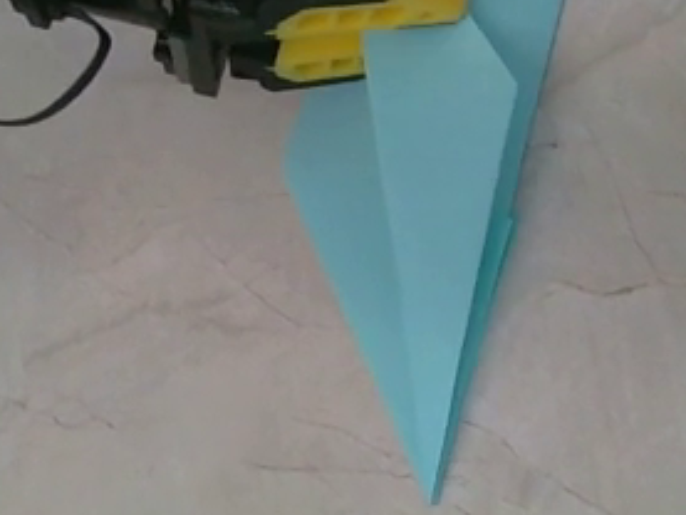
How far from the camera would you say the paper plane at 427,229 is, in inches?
Roughly 12.2 in.

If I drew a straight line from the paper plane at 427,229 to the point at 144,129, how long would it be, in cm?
Roughly 15.7 cm.

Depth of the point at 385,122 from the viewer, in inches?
Roughly 12.4 in.

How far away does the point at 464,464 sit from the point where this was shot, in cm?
Roughly 29.4 cm.

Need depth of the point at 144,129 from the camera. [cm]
Roughly 41.1 cm.

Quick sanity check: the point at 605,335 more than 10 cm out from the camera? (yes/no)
Yes.

